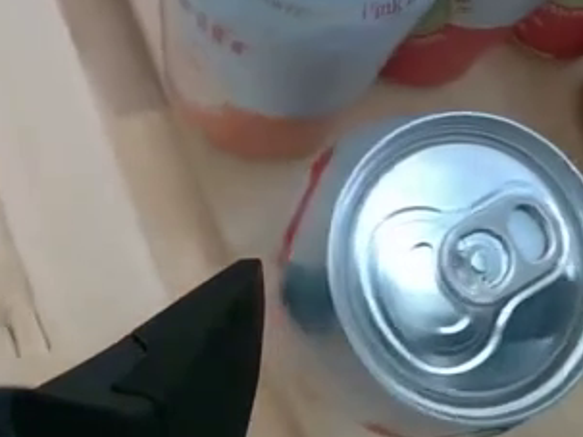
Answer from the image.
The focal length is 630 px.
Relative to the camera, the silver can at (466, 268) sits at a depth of 10.3cm.
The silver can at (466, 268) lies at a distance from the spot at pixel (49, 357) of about 19.3cm.
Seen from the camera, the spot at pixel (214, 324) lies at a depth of 8.0cm.
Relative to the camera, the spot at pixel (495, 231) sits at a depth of 10.5cm.
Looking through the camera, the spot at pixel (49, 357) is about 24.9cm away.
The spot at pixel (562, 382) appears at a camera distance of 10.2cm.
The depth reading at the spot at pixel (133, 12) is 27.7cm.
